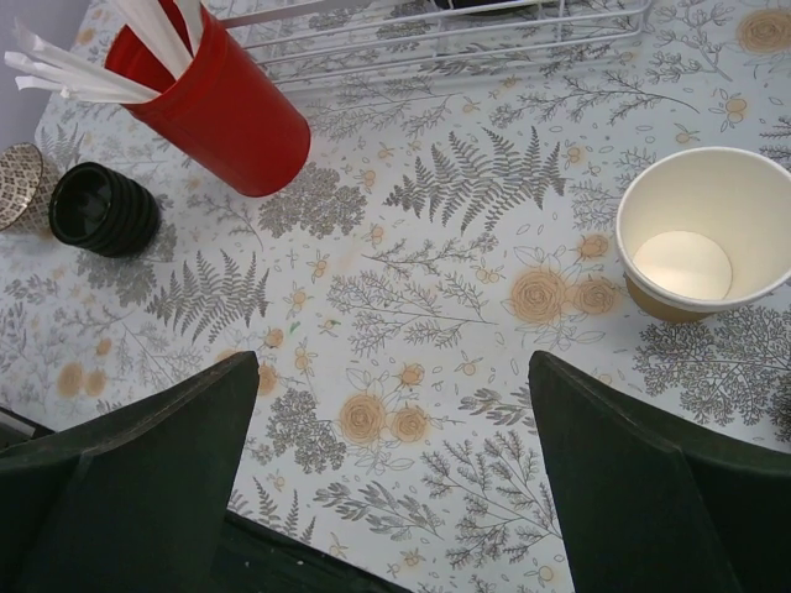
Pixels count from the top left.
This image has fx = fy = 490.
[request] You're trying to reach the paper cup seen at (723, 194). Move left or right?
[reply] right
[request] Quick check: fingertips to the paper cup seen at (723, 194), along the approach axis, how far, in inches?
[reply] 5.7
